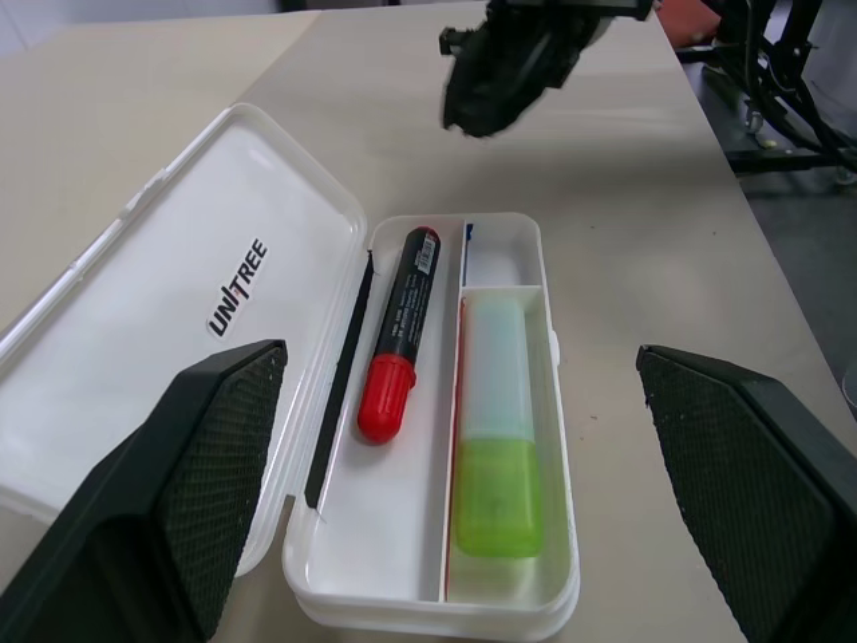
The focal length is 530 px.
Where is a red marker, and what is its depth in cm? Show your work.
Location: (398, 328)
Endpoints: (381, 331), (420, 340)
Apparent size = √((420 − 381)² + (340 − 331)²) = 40 px
Physical size ≈ 1.7 cm
Depth = focal length × physical size ÷ apparent size = 530 × 1.7 ÷ 40 = 22.5 cm
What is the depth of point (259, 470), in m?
0.088
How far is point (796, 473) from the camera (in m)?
0.061
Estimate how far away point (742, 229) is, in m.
0.280
